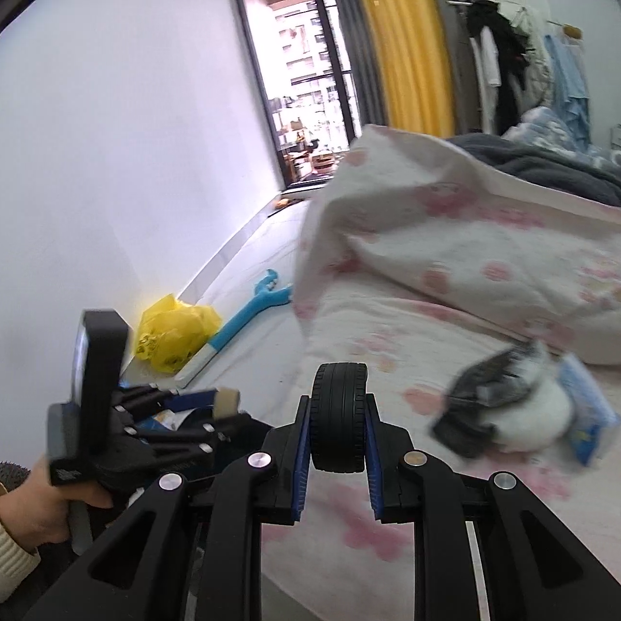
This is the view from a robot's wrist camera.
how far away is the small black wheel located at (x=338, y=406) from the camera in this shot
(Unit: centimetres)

10.5

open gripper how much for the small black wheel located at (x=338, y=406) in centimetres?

2.0

